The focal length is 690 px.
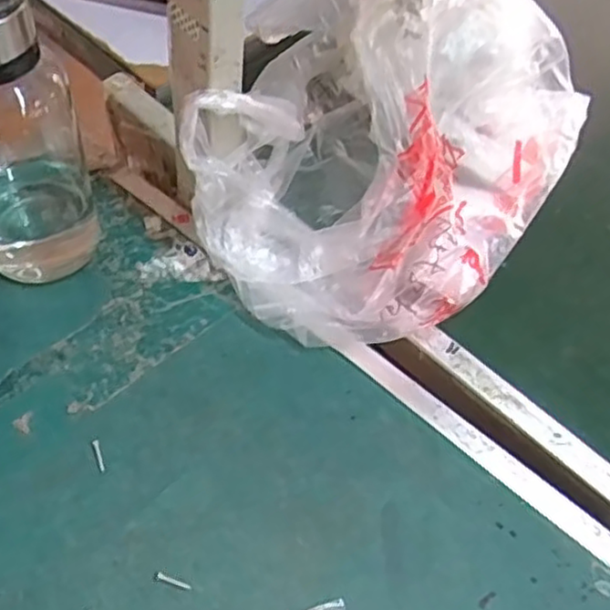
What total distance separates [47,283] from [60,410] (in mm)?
115

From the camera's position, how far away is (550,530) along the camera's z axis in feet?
1.425

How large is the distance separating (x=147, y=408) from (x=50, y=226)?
0.561 ft

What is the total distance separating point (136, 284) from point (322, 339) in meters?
0.148

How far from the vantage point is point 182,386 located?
0.467 meters

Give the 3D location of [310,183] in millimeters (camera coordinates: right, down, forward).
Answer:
(4, -99, 562)

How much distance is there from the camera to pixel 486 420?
479mm

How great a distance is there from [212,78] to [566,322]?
31.3cm

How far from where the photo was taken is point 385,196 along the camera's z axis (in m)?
0.490

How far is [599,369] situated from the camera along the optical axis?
0.510 m

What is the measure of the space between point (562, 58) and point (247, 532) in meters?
0.481

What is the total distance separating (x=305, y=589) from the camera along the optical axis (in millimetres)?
394

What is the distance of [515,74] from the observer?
0.591m

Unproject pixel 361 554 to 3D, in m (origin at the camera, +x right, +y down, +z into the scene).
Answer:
(0.033, 0.148, 0.409)

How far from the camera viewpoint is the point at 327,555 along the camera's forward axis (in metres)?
0.406

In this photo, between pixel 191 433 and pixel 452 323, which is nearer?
pixel 191 433

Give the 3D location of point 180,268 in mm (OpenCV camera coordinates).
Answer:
(-98, -28, 532)

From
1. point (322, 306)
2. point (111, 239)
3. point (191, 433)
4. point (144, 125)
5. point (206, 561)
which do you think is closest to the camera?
point (206, 561)

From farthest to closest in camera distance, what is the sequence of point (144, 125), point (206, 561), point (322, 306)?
point (144, 125)
point (322, 306)
point (206, 561)

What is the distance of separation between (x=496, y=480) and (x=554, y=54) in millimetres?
379

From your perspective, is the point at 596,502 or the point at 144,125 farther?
the point at 144,125

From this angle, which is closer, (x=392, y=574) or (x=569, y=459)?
(x=392, y=574)

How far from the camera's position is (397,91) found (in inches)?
19.97
